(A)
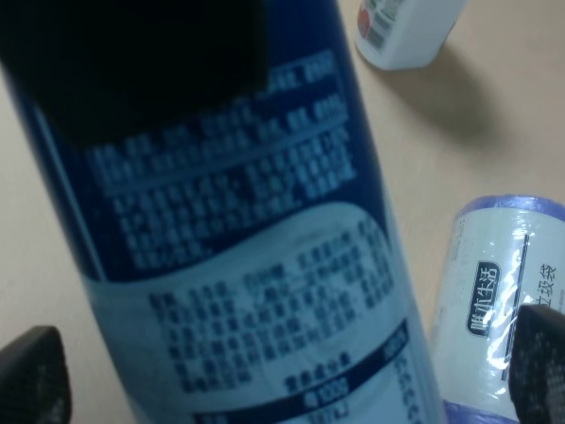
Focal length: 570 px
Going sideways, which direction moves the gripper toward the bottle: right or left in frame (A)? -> right
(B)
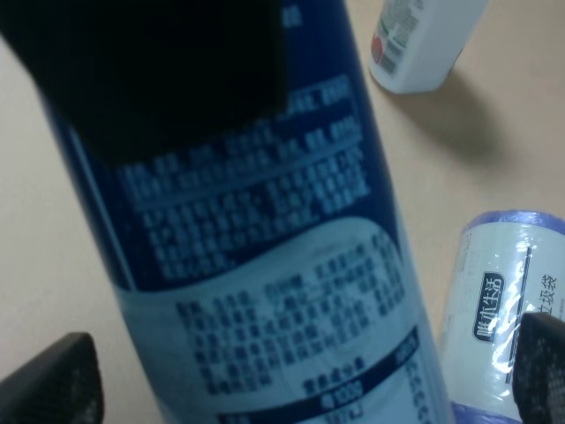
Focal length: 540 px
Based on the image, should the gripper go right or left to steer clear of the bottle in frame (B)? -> left
